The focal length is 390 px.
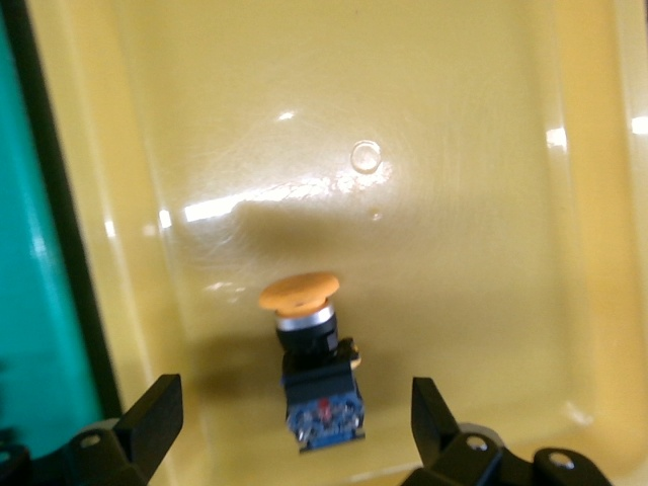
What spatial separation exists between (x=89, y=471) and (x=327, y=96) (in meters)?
0.176

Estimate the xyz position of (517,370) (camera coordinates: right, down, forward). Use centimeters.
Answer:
(10.8, 7.1, 21.9)

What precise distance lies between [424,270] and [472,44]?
12.1cm

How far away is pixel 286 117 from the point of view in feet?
0.647

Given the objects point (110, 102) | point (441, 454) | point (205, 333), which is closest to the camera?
point (441, 454)

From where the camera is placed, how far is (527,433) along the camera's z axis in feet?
0.732

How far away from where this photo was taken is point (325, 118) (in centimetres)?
19.9

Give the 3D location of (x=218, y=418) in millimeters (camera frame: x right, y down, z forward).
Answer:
(-58, 93, 207)

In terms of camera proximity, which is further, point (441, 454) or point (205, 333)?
point (205, 333)

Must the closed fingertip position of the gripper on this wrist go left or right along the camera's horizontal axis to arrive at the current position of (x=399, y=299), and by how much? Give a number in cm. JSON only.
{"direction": "right", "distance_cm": 5.0}

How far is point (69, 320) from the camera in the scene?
0.176 metres

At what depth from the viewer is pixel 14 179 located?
7.57 inches

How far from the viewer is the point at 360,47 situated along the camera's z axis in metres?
0.197

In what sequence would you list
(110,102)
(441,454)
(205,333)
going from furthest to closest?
(205,333)
(110,102)
(441,454)

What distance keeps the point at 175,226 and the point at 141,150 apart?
0.131 ft

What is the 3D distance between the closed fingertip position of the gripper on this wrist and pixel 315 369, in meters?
0.019

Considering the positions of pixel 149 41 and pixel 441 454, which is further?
pixel 149 41

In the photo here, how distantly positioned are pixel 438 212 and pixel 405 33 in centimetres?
9.3

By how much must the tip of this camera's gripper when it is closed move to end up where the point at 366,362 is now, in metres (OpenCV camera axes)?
(0.032, 0.004, 0.048)

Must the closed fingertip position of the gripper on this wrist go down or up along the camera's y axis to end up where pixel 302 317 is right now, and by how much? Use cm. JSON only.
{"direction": "up", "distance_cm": 2.7}

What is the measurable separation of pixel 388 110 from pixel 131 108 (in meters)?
0.126

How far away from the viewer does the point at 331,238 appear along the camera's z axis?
0.204m

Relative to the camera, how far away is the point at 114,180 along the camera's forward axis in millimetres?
174

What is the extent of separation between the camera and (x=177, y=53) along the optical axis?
0.624ft

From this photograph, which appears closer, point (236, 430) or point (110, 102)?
point (110, 102)

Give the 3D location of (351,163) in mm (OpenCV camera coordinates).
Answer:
(13, -42, 202)

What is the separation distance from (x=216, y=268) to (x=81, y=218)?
0.210ft
